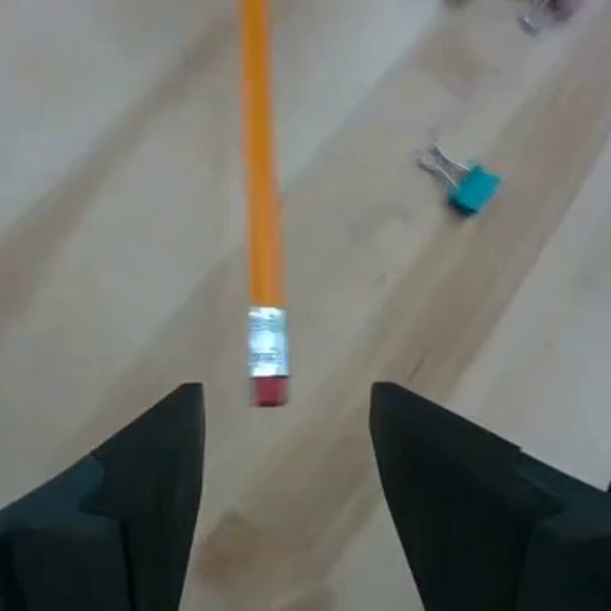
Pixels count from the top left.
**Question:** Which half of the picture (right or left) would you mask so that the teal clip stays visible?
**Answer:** left

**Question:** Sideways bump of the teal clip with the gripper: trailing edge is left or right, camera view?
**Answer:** left

